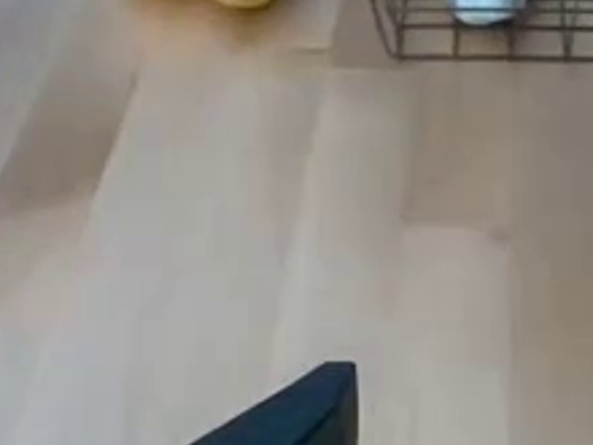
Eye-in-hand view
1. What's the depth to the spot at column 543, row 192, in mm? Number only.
377
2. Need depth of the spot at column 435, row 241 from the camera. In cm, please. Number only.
37
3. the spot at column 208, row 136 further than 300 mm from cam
Yes.
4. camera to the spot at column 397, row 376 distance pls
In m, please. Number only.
0.33
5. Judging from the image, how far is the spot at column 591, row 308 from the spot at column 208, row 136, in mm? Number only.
197
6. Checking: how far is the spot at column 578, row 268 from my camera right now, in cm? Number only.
35
